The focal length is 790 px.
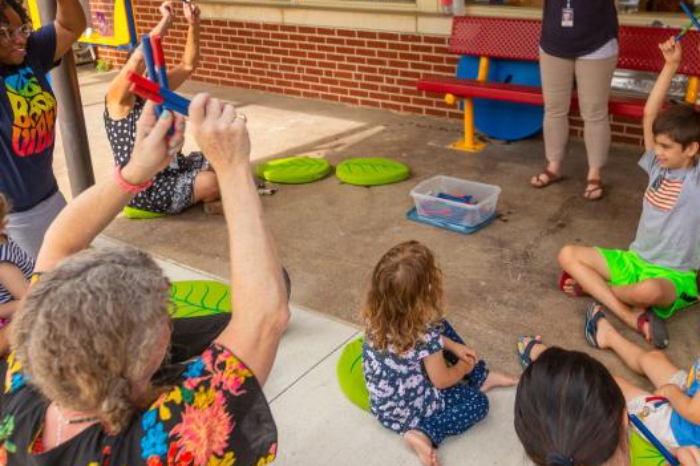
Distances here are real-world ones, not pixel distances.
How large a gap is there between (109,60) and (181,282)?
6.10m

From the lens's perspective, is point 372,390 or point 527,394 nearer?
point 527,394

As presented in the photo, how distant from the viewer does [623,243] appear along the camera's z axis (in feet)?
13.3

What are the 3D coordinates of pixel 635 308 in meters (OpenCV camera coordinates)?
(1.21, 0.32, 3.25)

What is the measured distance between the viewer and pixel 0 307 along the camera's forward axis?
101 inches

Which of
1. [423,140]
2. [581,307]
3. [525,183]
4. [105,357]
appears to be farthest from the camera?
[423,140]

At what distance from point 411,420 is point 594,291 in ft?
3.85

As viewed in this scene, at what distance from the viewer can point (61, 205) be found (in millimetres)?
3336

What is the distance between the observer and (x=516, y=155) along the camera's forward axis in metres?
5.57

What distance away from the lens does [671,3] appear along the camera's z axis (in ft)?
17.1

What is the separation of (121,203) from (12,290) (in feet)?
3.37

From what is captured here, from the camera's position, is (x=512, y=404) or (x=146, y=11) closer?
(x=512, y=404)

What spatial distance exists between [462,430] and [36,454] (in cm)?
159

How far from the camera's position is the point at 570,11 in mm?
4533

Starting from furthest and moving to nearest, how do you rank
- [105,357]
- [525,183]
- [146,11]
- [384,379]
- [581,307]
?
[146,11], [525,183], [581,307], [384,379], [105,357]

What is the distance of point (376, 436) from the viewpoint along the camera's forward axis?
2.64 metres

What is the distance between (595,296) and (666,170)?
0.60 metres

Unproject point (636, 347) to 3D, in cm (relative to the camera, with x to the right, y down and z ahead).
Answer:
(111, 44, 298)

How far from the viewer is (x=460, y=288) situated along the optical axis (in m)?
3.63

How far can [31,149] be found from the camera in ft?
10.0

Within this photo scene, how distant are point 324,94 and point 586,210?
344cm

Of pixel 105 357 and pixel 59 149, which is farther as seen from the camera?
pixel 59 149

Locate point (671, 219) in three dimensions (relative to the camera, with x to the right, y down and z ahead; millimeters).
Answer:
(1335, -55, 3189)
